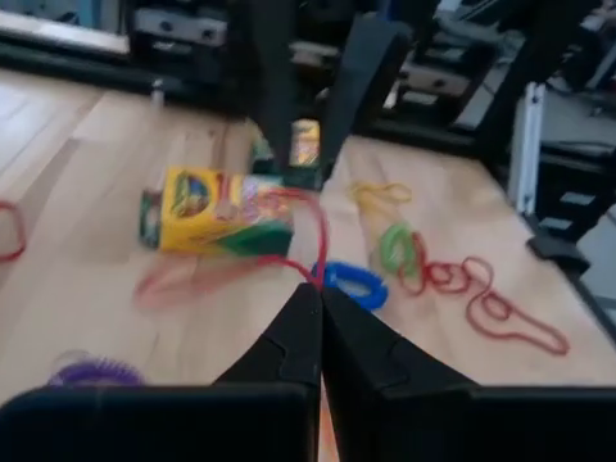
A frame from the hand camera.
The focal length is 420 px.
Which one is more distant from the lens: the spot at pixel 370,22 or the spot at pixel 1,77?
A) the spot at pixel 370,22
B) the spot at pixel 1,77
B
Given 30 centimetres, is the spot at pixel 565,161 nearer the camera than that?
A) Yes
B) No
B
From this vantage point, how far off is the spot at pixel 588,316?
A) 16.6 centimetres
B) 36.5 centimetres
B
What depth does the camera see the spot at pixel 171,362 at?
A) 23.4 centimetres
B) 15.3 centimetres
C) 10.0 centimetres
A
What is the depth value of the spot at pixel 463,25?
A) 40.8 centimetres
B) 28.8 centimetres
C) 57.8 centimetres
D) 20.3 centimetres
D
